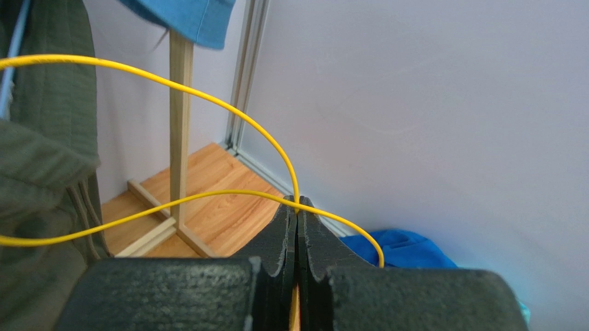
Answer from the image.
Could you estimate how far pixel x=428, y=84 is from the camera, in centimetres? 47.3
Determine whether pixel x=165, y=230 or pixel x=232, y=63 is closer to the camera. pixel x=165, y=230
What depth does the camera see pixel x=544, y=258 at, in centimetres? 49.5
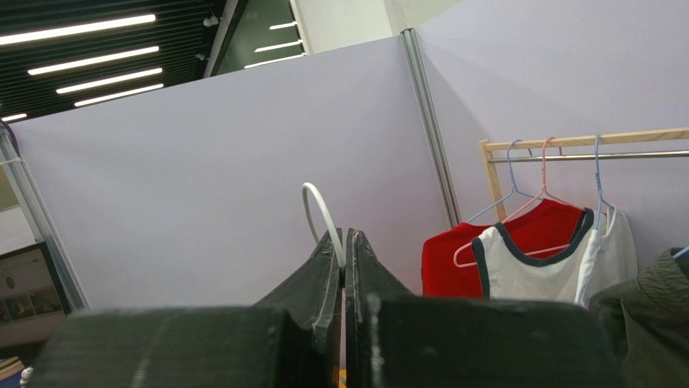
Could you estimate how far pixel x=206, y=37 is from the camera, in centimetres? 360.2
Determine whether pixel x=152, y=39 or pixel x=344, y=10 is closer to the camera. pixel x=344, y=10
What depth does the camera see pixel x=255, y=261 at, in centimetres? 100.5
